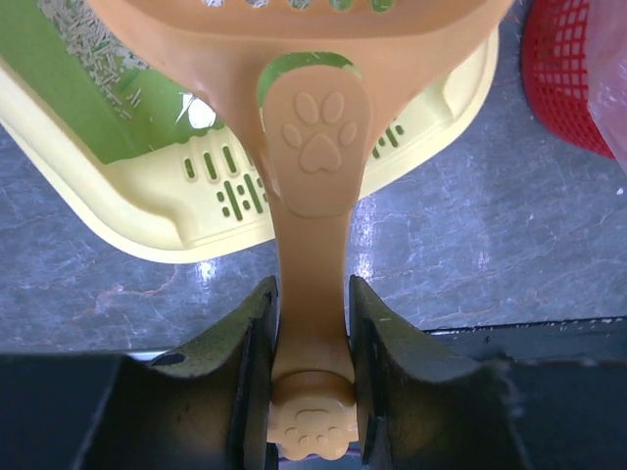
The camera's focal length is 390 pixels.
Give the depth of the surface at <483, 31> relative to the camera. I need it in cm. ~8.6 centimeters
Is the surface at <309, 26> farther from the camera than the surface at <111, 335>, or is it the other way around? the surface at <111, 335>
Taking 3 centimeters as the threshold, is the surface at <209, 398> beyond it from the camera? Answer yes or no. yes
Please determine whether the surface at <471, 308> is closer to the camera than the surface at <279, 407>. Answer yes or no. no
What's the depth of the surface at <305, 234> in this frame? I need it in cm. ~10.3 centimeters
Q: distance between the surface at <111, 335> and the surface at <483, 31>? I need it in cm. ~37.4 centimeters
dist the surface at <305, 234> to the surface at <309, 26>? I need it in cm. ~4.9 centimeters
